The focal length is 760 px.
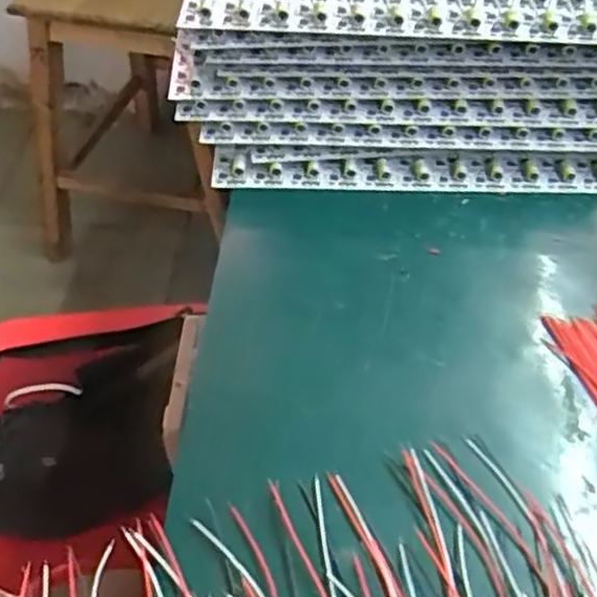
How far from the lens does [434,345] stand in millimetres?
384

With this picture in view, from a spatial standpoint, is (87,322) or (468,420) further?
(87,322)

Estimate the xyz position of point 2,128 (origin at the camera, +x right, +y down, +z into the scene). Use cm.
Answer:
(-65.0, -37.5, 167.9)

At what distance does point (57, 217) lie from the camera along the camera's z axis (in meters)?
1.35

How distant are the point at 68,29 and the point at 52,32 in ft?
0.09

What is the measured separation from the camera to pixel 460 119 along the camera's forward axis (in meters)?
0.47

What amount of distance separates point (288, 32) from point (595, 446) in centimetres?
28.5

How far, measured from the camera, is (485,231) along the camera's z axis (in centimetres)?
44.5

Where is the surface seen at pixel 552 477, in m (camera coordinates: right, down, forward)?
(0.111, 0.078, 0.335)

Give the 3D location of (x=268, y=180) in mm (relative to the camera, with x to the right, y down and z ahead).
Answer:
(-18, -72, 463)

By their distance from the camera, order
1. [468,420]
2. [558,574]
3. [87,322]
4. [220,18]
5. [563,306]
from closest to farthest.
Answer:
1. [558,574]
2. [468,420]
3. [563,306]
4. [220,18]
5. [87,322]

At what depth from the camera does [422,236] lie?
0.44 metres

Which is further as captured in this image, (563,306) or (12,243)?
(12,243)

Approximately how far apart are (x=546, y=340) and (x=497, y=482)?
3.47 inches

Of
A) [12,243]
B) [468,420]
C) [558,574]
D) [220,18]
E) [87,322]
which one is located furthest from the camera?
[12,243]

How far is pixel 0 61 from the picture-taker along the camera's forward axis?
169.4 cm

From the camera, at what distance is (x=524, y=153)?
0.47m

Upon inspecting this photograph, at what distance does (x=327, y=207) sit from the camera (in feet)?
1.49

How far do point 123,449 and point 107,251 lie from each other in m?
0.83

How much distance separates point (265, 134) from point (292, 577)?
0.872 ft

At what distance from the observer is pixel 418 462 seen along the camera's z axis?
33.5cm

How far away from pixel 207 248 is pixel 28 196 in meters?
0.35

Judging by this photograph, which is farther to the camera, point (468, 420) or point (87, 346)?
point (87, 346)
